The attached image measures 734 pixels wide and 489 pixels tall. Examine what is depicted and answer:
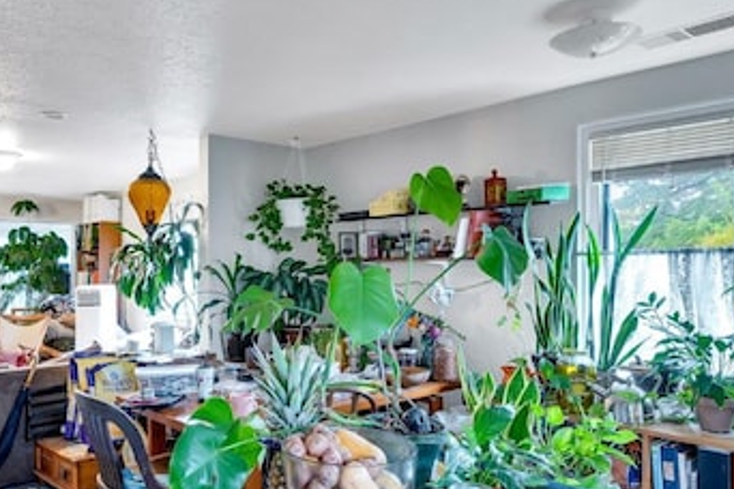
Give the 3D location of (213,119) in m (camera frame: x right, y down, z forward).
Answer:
(-0.96, -0.77, 3.76)

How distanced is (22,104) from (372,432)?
306 centimetres

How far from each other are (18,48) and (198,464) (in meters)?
2.23

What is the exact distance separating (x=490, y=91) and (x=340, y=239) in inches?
61.4

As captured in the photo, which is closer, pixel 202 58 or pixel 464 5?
pixel 464 5

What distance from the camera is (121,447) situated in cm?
236

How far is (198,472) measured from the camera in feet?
3.36

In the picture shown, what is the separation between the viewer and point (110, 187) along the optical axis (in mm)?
6762

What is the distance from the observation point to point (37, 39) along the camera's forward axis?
7.89ft

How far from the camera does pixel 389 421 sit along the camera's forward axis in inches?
56.5

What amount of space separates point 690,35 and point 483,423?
6.51 feet

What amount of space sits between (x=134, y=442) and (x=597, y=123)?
266 cm

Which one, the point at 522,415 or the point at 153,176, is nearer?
the point at 522,415

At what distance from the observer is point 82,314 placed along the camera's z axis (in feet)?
19.2

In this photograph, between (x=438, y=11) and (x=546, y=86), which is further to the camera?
(x=546, y=86)

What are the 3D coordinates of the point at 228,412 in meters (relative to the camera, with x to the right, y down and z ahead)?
(-0.27, 0.32, 1.14)

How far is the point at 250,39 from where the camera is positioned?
2523 millimetres

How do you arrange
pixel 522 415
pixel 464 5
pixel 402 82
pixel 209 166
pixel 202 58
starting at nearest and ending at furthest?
pixel 522 415 < pixel 464 5 < pixel 202 58 < pixel 402 82 < pixel 209 166

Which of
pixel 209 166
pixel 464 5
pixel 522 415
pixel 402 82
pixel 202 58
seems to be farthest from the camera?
pixel 209 166

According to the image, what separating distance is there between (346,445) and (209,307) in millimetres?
3057

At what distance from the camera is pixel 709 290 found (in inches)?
116

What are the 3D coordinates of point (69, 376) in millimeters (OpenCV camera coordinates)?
(-1872, 830, 3647)

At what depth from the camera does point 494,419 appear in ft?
4.96
